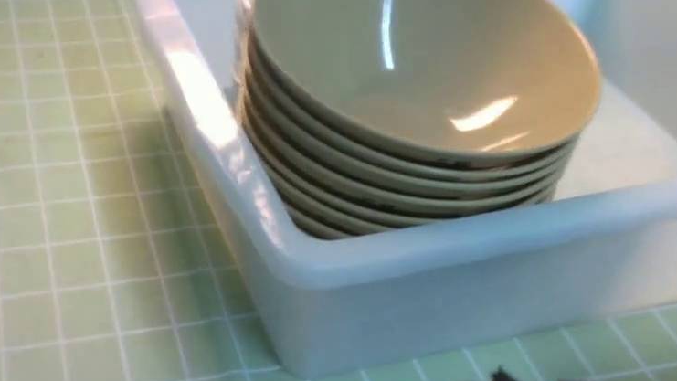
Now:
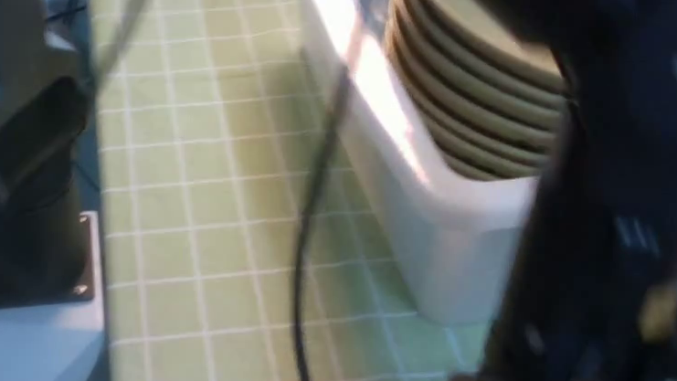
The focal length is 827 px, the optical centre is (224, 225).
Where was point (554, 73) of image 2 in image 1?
[391, 139]
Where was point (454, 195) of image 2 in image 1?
[304, 255]
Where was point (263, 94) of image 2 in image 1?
[127, 153]
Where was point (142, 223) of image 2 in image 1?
[3, 288]
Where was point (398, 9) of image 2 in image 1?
[248, 77]
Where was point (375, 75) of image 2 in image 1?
[229, 140]
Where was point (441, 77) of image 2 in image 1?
[290, 140]
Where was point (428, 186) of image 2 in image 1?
[279, 247]
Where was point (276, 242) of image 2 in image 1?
[140, 302]
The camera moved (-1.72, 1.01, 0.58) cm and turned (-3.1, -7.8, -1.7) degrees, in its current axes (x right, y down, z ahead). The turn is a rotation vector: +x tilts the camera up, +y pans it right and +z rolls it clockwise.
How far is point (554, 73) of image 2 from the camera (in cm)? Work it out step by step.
Same point in image 1: (391, 139)
Lens distortion: small
With the camera's turn undone = (391, 139) rotated by (3.1, 7.8, 1.7) degrees = (517, 96)
Disparity in x = 517 - 554 = -37 px
Pixels from centre = 517 - 224 = 293 px
Depth = (focal length · move right - pixels from centre · move ahead) / disparity = (827 · (-1.72) - 293 · 0.58) / (-37) = (-1422.44 - 169.94) / (-37) = -1592.38 / (-37) = 43.0 cm
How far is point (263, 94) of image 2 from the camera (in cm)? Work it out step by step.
Same point in image 1: (127, 153)
Lens distortion: small
With the camera's turn undone = (127, 153) rotated by (3.1, 7.8, 1.7) degrees = (243, 107)
Disparity in x = 243 - 263 = -20 px
Pixels from centre = 243 - 224 = 19 px
Depth = (focal length · move right - pixels from centre · move ahead) / disparity = (827 · (-1.72) - 19 · 0.58) / (-20) = (-1422.44 - 11.02) / (-20) = -1433.46 / (-20) = 71.7 cm
